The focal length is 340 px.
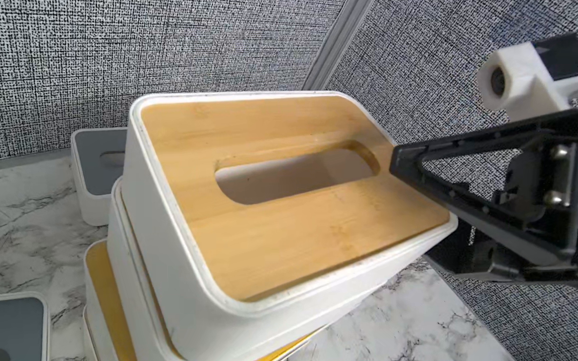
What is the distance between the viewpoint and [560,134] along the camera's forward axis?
18.2 cm

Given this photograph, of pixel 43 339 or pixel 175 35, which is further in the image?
pixel 175 35

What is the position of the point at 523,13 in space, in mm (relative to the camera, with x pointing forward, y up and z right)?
(603, 241, 350)

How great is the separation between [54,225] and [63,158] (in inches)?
4.57

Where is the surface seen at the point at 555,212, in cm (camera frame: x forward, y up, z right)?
(17.9, -1.4, 11.8)

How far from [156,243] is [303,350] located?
374 mm

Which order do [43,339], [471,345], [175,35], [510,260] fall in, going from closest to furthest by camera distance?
[510,260] < [43,339] < [175,35] < [471,345]

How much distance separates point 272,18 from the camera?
63.9 cm

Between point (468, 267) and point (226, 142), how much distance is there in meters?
0.181

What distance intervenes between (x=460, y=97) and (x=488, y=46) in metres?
0.085

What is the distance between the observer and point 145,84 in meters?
0.538

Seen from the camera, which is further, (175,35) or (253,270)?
(175,35)

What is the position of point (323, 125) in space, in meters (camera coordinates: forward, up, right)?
(0.222, 0.032, 0.019)

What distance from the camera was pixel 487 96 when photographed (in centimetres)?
25.4

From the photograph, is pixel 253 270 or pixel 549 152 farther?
pixel 549 152

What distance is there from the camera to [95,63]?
455 millimetres

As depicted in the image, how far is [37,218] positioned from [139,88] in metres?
0.253

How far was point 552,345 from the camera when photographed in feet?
2.208

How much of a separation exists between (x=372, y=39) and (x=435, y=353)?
564 mm

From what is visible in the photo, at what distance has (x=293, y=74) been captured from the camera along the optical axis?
80.5cm

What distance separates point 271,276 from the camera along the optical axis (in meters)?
0.138

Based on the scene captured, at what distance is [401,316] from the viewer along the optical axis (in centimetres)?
58.8

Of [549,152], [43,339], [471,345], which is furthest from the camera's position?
[471,345]
